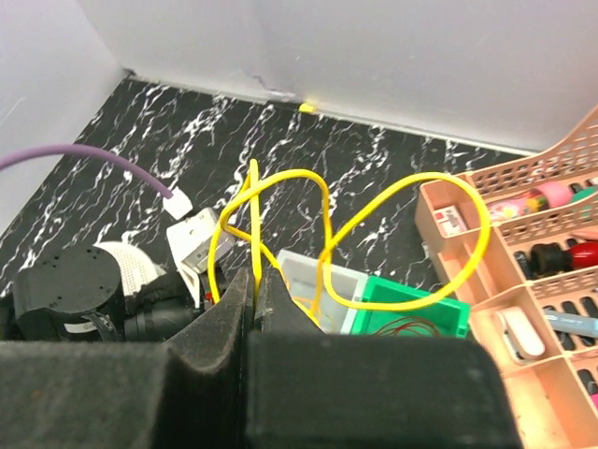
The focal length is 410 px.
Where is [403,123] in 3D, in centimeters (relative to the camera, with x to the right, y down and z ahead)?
(17.9, -17.4, 71.1)

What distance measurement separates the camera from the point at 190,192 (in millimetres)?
712

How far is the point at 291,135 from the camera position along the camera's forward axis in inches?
29.20

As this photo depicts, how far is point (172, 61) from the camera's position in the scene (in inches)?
32.79

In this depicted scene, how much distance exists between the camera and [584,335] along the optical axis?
49.9 cm

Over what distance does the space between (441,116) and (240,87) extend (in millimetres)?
385

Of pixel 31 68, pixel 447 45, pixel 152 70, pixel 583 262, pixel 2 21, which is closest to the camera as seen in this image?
pixel 583 262

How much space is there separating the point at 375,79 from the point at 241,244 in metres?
0.347

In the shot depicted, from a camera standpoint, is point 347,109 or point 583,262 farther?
point 347,109

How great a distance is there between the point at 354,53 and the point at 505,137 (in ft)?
0.905

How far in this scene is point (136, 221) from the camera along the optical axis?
2.294ft

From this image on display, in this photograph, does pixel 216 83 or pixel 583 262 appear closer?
pixel 583 262

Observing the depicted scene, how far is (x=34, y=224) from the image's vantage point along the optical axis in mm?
731

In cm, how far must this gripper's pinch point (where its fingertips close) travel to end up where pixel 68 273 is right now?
19.4

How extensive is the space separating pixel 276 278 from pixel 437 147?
24.33 inches

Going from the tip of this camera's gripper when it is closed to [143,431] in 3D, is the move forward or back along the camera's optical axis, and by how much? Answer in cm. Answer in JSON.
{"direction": "back", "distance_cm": 11.8}

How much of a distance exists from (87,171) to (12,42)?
0.253 m

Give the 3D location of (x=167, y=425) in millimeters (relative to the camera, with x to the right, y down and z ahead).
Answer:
(-12, 18, 36)

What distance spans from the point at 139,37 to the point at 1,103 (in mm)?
288

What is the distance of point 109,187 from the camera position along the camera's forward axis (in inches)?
29.36

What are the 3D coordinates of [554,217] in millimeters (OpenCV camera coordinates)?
(324, -9, 527)

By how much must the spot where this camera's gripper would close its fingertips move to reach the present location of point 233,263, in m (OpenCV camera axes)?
(-0.088, 0.041, 0.479)

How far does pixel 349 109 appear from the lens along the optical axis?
2.429 feet

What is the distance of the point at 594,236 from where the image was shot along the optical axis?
0.554 m

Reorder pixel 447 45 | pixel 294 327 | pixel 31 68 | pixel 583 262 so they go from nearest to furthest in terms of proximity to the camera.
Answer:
pixel 294 327 → pixel 583 262 → pixel 447 45 → pixel 31 68

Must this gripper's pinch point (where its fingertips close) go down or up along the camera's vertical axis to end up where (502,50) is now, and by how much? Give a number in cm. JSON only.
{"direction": "up", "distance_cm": 25.2}

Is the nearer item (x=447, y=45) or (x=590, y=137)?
(x=590, y=137)
